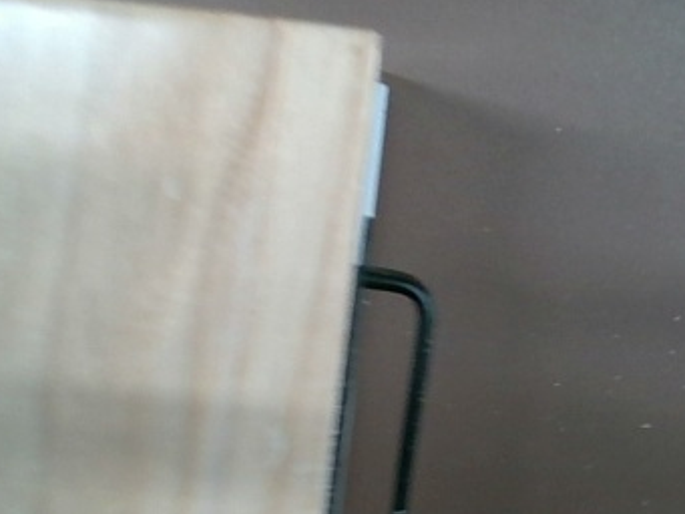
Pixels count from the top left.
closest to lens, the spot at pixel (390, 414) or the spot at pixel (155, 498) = spot at pixel (155, 498)
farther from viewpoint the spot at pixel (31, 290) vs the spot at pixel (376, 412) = spot at pixel (376, 412)
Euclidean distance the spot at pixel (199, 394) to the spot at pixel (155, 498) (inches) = 1.7
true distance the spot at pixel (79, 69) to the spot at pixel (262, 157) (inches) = 2.5
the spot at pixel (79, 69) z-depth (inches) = 9.9
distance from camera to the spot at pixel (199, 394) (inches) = 10.5
